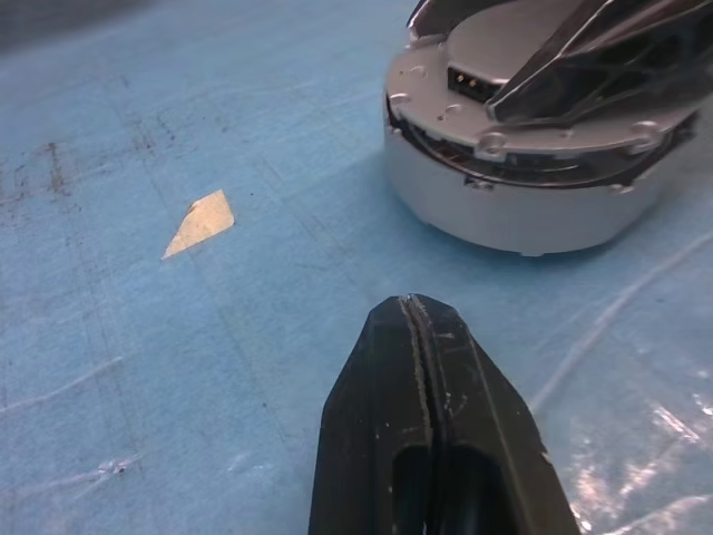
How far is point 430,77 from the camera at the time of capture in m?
0.135

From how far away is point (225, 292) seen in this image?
148mm

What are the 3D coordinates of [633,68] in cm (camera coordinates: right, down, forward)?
(6.0, -4.4, 9.4)

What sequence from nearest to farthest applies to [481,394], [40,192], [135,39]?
[481,394]
[40,192]
[135,39]

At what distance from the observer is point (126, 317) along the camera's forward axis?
0.148 metres

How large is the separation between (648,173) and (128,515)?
15.8 cm

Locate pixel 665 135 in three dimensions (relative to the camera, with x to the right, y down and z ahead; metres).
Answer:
(0.078, -0.034, 0.110)

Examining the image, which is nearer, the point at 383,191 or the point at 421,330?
the point at 421,330

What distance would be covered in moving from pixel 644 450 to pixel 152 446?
12.1 centimetres

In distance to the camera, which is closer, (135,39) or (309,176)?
(309,176)

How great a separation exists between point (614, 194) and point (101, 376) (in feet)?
0.511

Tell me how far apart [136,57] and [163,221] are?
7.02 inches

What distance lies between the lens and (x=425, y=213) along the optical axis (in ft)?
0.460

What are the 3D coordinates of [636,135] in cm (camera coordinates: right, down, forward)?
(6.6, -3.2, 10.4)

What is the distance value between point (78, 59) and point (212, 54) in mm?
104

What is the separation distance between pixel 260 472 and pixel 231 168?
132 millimetres

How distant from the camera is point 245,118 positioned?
0.221m

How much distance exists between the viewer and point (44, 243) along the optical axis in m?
0.179

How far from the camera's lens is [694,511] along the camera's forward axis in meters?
0.090

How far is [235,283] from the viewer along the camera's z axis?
15.0 cm

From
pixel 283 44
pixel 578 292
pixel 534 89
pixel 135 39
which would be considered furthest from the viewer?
pixel 135 39

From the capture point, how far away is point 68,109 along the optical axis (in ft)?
0.833

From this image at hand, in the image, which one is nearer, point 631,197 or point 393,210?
point 631,197
